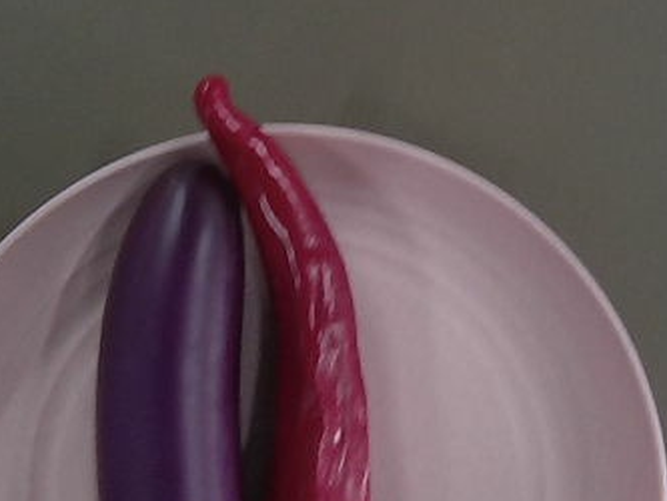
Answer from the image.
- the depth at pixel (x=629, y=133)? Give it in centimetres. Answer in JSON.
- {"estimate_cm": 32.4}
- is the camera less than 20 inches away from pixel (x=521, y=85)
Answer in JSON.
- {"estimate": true}
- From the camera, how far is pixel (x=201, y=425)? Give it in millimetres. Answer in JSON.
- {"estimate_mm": 276}
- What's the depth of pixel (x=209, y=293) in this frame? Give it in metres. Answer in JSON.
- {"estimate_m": 0.285}
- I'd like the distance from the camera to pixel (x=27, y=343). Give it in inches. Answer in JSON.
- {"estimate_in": 11.5}
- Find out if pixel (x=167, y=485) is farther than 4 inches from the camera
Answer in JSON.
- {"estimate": true}
